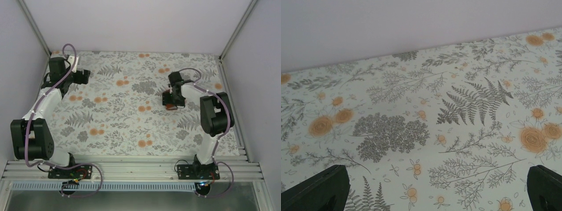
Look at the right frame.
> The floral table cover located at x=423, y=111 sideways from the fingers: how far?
left by 1.0 in
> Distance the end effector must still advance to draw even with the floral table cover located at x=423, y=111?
about 9.5 in
